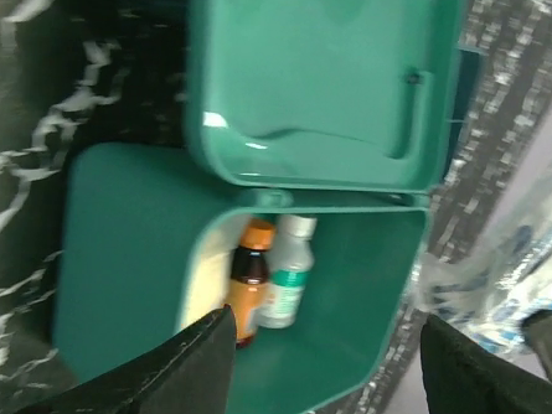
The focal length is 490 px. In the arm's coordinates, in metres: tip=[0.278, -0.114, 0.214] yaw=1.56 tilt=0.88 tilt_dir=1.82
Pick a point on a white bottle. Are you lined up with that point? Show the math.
White bottle: at (292, 259)
Where the gripper would land if lowered straight down: (39, 137)
Gap right in the picture ≈ 0.132 m
Gap up in the picture ≈ -0.138 m
Picture right, in the arm's axes = (cos(yaw), sin(yaw)) = (cos(1.56), sin(1.56)) = (0.011, 1.000)
Picture up, in the arm's axes = (-sin(yaw), cos(yaw)) = (-1.000, 0.011)
Move = gap right · picture right + gap up · picture up = 0.132 · (0.011, 1.000) + (-0.138) · (-1.000, 0.011) = (0.139, 0.130) m
Goal = tip + move = (0.278, -0.114) + (0.139, 0.130) = (0.417, 0.016) m
Distance to move = √(0.139² + 0.130²) = 0.190 m
Lined up (within 0.02 m)? 0.190 ≥ 0.02, so no
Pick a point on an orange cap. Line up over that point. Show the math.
Orange cap: at (258, 236)
Where the gripper would land if lowered straight down: (39, 137)
Gap right in the picture ≈ 0.106 m
Gap up in the picture ≈ -0.103 m
Picture right, in the arm's axes = (cos(yaw), sin(yaw)) = (cos(1.56), sin(1.56)) = (0.011, 1.000)
Picture up, in the arm's axes = (-sin(yaw), cos(yaw)) = (-1.000, 0.011)
Move = gap right · picture right + gap up · picture up = 0.106 · (0.011, 1.000) + (-0.103) · (-1.000, 0.011) = (0.104, 0.105) m
Goal = tip + move = (0.278, -0.114) + (0.104, 0.105) = (0.382, -0.009) m
Distance to move = √(0.104² + 0.105²) = 0.148 m
Lined up already (within 0.02 m)? 0.148 ≥ 0.02, so no
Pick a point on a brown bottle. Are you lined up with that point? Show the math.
Brown bottle: at (249, 275)
Where the gripper would land if lowered straight down: (39, 137)
Gap right in the picture ≈ 0.089 m
Gap up in the picture ≈ -0.128 m
Picture right, in the arm's axes = (cos(yaw), sin(yaw)) = (cos(1.56), sin(1.56)) = (0.011, 1.000)
Picture up, in the arm's axes = (-sin(yaw), cos(yaw)) = (-1.000, 0.011)
Move = gap right · picture right + gap up · picture up = 0.089 · (0.011, 1.000) + (-0.128) · (-1.000, 0.011) = (0.129, 0.088) m
Goal = tip + move = (0.278, -0.114) + (0.129, 0.088) = (0.407, -0.026) m
Distance to move = √(0.129² + 0.088²) = 0.156 m
Lined up (within 0.02 m)? 0.156 ≥ 0.02, so no
